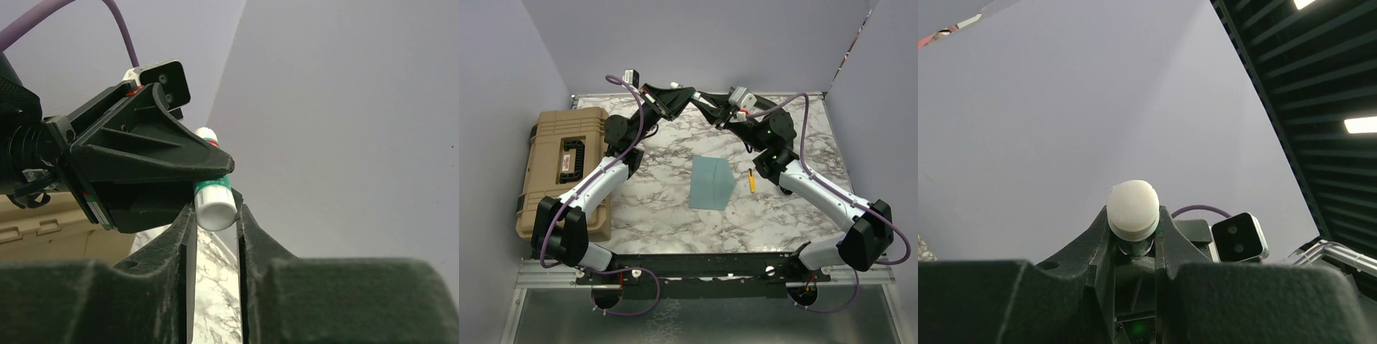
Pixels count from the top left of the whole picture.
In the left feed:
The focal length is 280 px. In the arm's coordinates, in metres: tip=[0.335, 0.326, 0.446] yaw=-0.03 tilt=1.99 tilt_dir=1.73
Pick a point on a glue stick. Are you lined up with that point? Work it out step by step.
Glue stick: pixel (215, 202)
Going straight down, the gripper lands at: (220, 210)
Gap right in the picture ≈ -0.007 m
Gap up in the picture ≈ -0.014 m (measured parallel to the ground, though from here the point appears above the landing spot)
Picture right, in the arm's axes = (cos(yaw), sin(yaw)) = (cos(-0.03), sin(-0.03)) = (1.000, -0.030)
Picture up, in the arm's axes = (-sin(yaw), cos(yaw)) = (0.030, 1.000)
Move = gap right × picture right + gap up × picture up = -0.007 × (1.000, -0.030) + (-0.014) × (0.030, 1.000) = (-0.007, -0.014) m
Target = tip + move = (0.335, 0.326) + (-0.007, -0.014) = (0.328, 0.312) m
Length of the move = √((-0.007)² + (-0.014)²) = 0.016 m
Lined up (within 0.02 m)? 0.016 < 0.02, so yes
